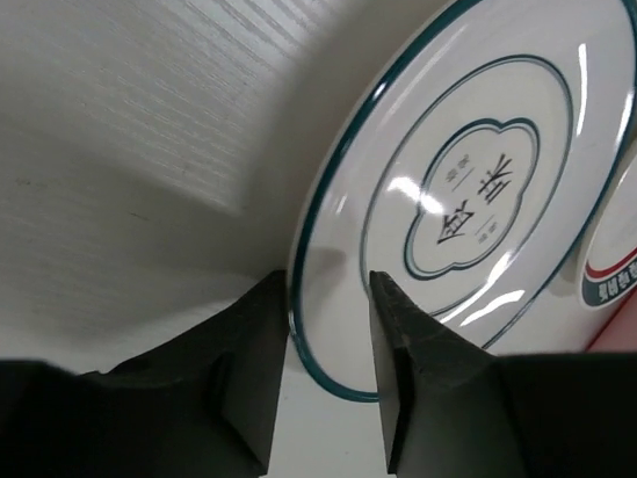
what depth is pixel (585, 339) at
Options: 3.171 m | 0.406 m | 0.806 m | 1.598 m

0.406 m

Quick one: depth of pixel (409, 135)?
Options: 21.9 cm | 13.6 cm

13.6 cm

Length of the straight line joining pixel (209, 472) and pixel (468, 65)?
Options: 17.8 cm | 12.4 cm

12.4 cm

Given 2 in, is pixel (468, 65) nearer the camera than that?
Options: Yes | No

No

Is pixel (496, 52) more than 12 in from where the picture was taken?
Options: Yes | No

No

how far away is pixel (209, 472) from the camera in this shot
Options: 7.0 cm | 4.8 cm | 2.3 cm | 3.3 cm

7.0 cm

